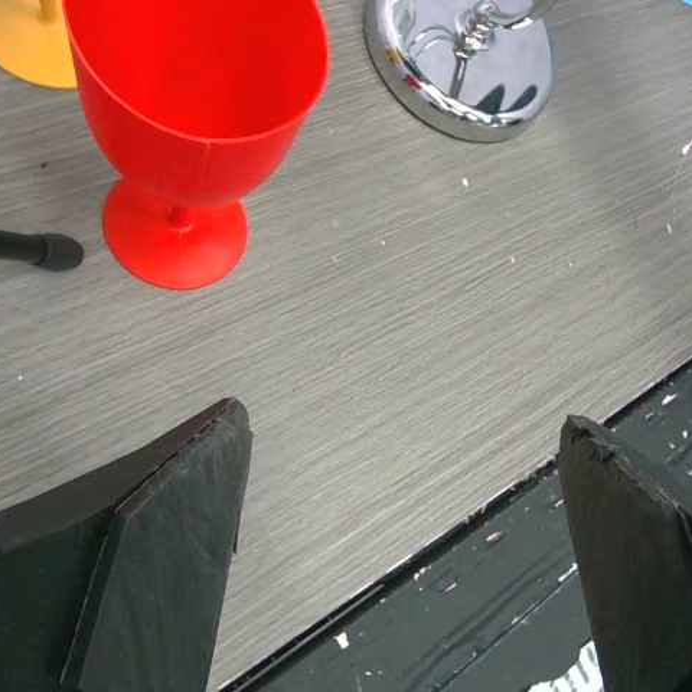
Input: Check the distance from my fingertips to the red cup at [196, 108]. Answer in inches. Leave out the unit.
Output: 7.7
